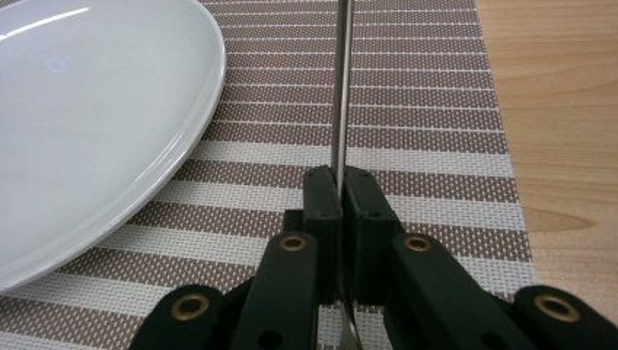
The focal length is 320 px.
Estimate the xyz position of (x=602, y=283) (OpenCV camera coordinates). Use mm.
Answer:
(97, 36, 104)

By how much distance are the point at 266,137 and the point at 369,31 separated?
0.296 feet

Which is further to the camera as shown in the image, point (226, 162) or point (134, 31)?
point (134, 31)

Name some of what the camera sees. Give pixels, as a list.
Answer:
- thin metal utensil handle (340, 88)

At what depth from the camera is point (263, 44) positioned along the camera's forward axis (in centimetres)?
18.5

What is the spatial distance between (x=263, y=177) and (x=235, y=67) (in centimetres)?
7.5

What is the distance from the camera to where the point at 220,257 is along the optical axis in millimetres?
122

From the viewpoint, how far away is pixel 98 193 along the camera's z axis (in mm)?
138

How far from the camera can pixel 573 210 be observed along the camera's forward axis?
11.6 cm

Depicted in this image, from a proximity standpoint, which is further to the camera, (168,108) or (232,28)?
(232,28)

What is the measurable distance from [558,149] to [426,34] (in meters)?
0.09

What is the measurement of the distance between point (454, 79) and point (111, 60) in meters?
0.19

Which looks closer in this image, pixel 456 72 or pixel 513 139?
pixel 513 139

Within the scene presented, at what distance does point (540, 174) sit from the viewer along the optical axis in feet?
0.41

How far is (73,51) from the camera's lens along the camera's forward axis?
19.4 centimetres

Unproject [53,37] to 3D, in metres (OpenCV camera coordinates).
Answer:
(-0.163, -0.088, 0.201)

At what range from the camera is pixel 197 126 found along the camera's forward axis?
133 millimetres

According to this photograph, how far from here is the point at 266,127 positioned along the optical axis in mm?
152
